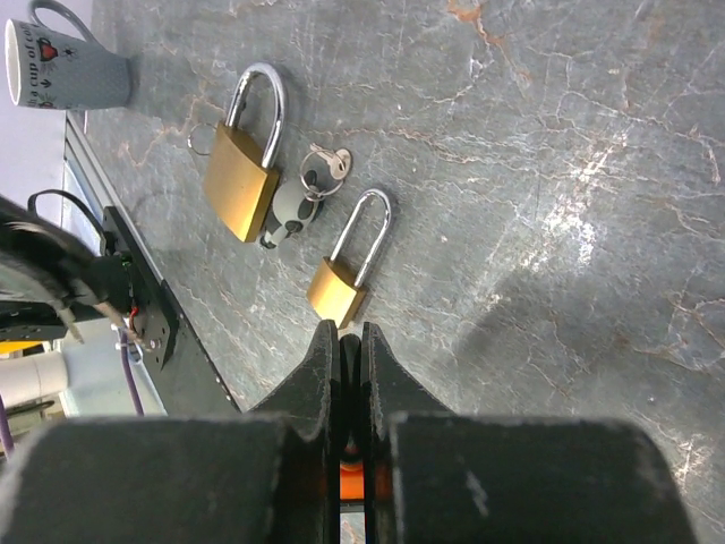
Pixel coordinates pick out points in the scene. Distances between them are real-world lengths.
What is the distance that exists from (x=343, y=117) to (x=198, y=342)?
0.244m

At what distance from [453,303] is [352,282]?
55mm

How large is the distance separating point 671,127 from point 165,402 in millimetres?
456

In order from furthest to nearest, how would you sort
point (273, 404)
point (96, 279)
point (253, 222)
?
point (96, 279), point (253, 222), point (273, 404)

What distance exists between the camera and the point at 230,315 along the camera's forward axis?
33.2 centimetres

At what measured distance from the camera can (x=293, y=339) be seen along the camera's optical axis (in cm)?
27.5

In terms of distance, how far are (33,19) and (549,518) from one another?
51.8 centimetres

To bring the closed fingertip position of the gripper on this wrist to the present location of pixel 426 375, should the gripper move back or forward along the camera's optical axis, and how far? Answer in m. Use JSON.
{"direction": "forward", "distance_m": 0.054}

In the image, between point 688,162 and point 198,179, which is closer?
point 688,162

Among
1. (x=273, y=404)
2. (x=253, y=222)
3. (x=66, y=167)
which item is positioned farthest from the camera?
(x=66, y=167)

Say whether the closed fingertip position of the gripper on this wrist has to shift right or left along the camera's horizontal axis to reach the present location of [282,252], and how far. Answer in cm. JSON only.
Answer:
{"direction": "left", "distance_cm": 4.6}

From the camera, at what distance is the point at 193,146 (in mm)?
344

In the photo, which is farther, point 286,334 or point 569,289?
point 286,334

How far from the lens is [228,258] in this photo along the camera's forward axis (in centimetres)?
32.3

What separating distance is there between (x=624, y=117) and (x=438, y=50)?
0.079 metres

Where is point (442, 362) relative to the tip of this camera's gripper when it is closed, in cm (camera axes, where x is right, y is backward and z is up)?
(3.8, -4.7, -1.9)

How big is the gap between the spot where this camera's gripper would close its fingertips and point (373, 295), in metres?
0.074

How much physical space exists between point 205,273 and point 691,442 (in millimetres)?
319

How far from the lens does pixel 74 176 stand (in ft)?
2.008

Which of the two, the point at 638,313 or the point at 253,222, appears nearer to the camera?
the point at 638,313

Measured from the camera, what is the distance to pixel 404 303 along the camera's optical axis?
0.208 metres

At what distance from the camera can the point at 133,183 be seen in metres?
0.451

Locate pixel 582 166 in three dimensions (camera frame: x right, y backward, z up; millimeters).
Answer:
(74, -145, 35)

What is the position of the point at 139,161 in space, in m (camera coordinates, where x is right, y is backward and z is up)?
(-0.216, -0.431, 0.109)

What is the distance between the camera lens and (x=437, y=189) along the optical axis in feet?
0.615

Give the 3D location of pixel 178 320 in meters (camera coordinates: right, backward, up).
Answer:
(-0.166, -0.402, -0.043)

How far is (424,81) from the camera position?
0.610ft
